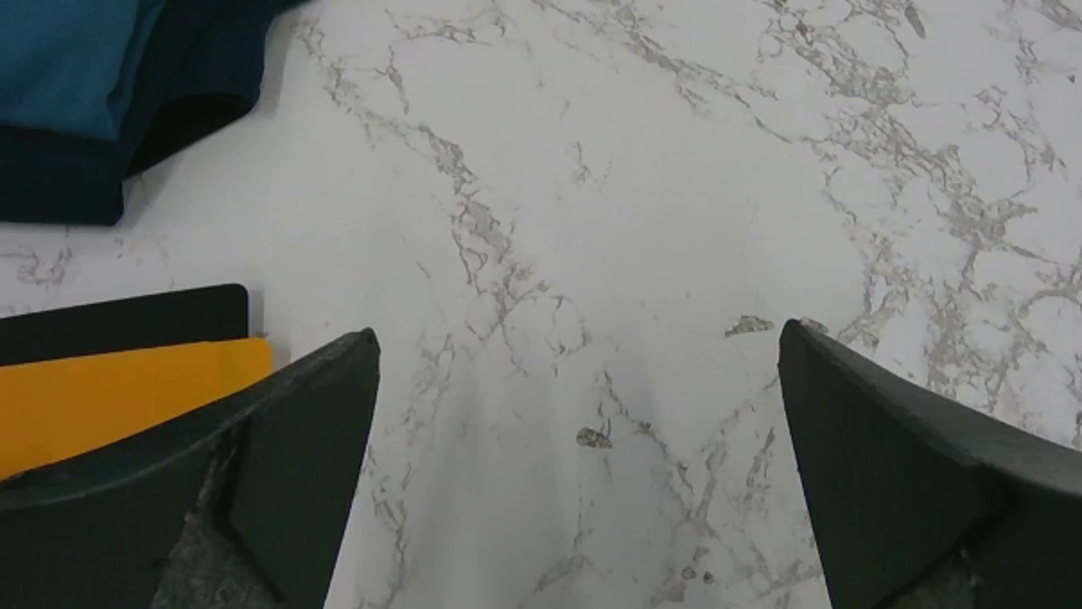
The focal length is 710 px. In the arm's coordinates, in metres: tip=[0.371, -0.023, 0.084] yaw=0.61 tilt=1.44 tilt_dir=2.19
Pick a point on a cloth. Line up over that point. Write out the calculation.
Cloth: at (201, 67)
Spot straight below the gripper: (586, 447)
Error right in the image ~ -0.139 m
Error up in the image ~ 0.130 m
Image right, in the arm's axes = (cos(yaw), sin(yaw)) = (cos(0.61), sin(0.61)) = (0.820, 0.573)
Image up, in the arm's axes = (-sin(yaw), cos(yaw)) = (-0.573, 0.820)
Move = error right * image right + error up * image up = -0.139 * (0.820, 0.573) + 0.130 * (-0.573, 0.820) = (-0.188, 0.027) m
Target = tip + move = (0.371, -0.023) + (-0.188, 0.027) = (0.183, 0.004) m
Distance to move = sqrt((-0.188)**2 + 0.027**2) = 0.190 m
Lined up before the move (within 0.02 m)? 0.190 >= 0.02, so no
